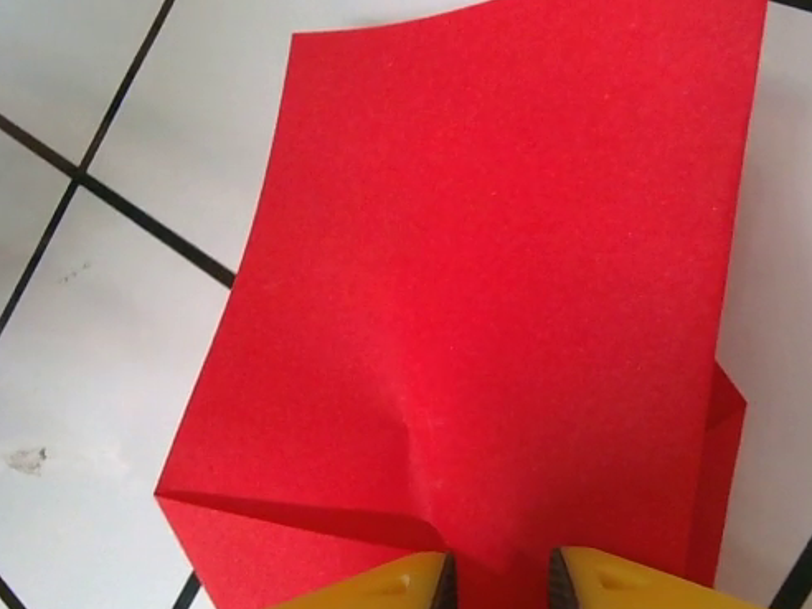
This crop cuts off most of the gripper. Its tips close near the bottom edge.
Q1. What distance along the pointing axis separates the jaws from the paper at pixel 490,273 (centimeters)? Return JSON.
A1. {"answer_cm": 3.0}

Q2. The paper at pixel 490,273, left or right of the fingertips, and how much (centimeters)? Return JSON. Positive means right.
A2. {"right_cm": -0.2}

